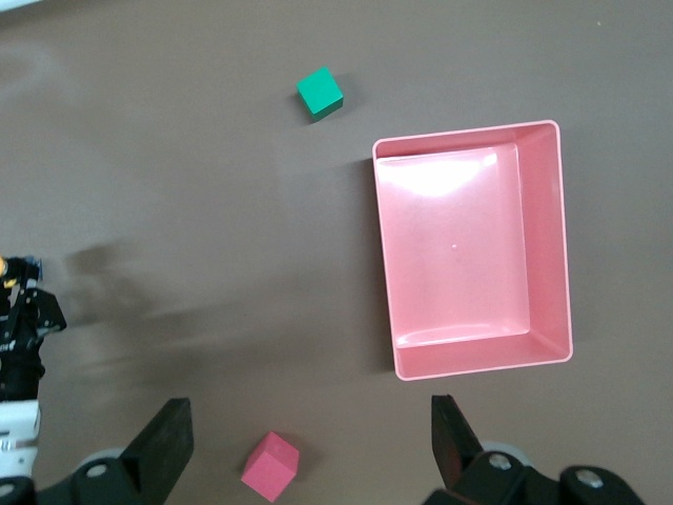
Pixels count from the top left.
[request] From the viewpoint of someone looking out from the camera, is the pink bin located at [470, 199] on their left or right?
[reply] right
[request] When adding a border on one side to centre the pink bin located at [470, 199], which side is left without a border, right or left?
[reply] left
